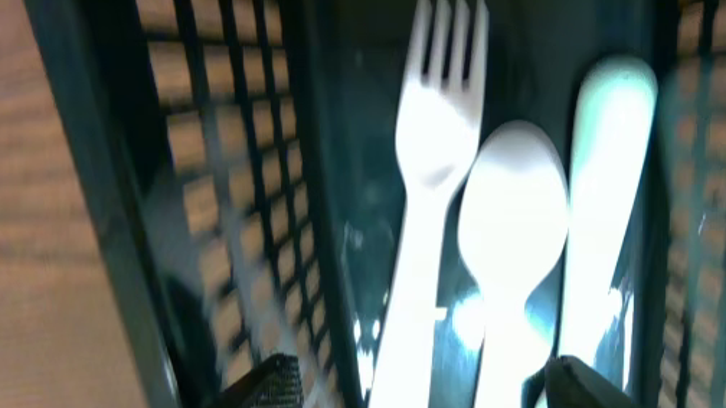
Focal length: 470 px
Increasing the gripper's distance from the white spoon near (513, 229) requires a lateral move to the left.
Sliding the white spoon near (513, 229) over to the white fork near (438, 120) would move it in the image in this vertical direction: up.
